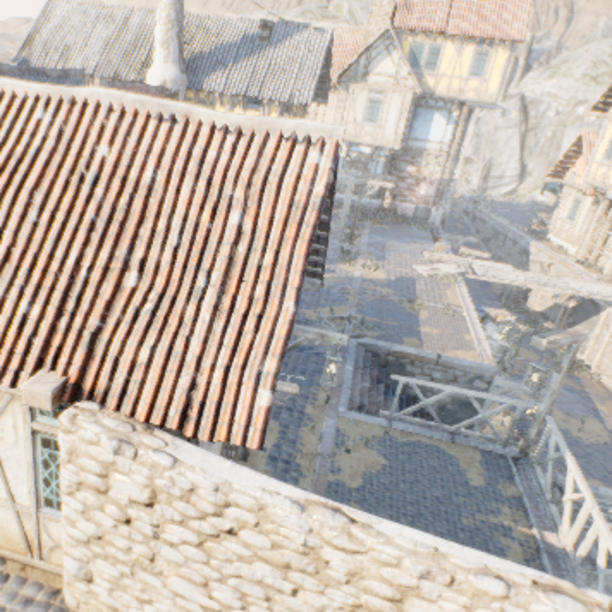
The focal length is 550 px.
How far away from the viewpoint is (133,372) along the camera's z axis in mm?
6128

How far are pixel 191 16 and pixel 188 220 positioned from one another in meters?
23.0

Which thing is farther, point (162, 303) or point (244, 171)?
point (244, 171)

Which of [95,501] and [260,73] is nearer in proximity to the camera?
[95,501]

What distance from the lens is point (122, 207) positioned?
7.05 metres

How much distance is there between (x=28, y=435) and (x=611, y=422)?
22.2 m

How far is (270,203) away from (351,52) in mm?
31615

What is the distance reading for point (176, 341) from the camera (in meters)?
6.32

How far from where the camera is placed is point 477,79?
3349 cm

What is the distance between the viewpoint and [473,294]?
1392 inches

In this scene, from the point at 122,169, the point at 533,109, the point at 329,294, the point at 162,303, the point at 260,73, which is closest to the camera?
the point at 162,303

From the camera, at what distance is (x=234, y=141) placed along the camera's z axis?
7543 millimetres

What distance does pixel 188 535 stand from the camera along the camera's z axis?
18.0 feet

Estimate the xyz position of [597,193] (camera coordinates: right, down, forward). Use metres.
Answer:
(14.39, -5.38, 30.94)

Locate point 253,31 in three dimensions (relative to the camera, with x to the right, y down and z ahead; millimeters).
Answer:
(-2510, -11875, 25869)

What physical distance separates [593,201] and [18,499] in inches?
1340

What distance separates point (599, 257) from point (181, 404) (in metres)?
31.3

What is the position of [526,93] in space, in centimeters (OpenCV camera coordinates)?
(2403, -2310, 6910)

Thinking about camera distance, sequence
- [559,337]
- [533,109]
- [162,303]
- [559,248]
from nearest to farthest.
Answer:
[162,303] → [559,337] → [559,248] → [533,109]

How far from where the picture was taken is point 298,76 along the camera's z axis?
24.7 meters

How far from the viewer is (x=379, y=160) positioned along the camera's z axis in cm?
3507

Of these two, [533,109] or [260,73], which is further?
[533,109]

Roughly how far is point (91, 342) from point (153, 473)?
183cm
